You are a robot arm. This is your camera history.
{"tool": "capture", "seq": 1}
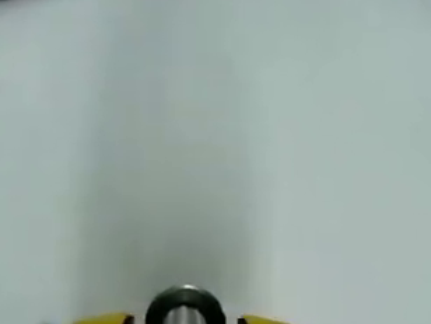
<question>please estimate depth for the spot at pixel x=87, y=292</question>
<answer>That's 0.129 m.</answer>
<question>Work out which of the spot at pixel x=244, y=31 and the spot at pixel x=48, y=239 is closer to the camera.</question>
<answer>The spot at pixel x=48, y=239 is closer to the camera.</answer>
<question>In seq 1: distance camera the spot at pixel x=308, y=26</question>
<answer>About 0.195 m.</answer>
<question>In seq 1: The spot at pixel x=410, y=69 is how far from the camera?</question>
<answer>Its depth is about 0.200 m.</answer>
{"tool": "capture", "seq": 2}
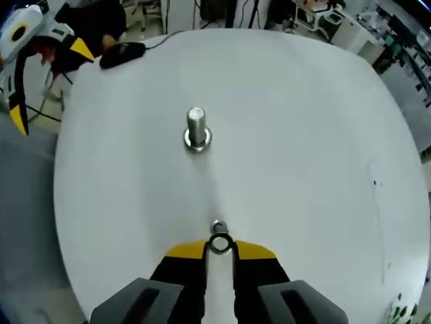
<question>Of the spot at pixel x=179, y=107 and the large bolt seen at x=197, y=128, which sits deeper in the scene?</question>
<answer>The spot at pixel x=179, y=107 sits farther back.</answer>
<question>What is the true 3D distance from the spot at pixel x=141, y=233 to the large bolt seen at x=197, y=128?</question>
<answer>Just about 0.140 m.</answer>
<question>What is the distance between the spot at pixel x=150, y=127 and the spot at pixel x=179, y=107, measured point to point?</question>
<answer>~0.053 m</answer>
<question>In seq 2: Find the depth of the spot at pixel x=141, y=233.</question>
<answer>The camera is 0.176 m from the spot at pixel x=141, y=233.</answer>
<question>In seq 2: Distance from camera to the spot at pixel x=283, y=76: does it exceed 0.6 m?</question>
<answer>no</answer>
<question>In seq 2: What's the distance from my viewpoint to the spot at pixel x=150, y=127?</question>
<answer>It's 0.225 m away.</answer>
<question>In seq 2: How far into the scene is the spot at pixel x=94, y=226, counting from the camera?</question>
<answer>Looks like 0.171 m.</answer>
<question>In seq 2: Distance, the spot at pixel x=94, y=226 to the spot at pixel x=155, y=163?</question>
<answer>They're about 0.125 m apart.</answer>
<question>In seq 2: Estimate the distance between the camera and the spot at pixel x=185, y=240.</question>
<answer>I'd estimate 0.178 m.</answer>
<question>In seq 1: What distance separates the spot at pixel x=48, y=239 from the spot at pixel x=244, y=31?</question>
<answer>They're about 0.174 m apart.</answer>
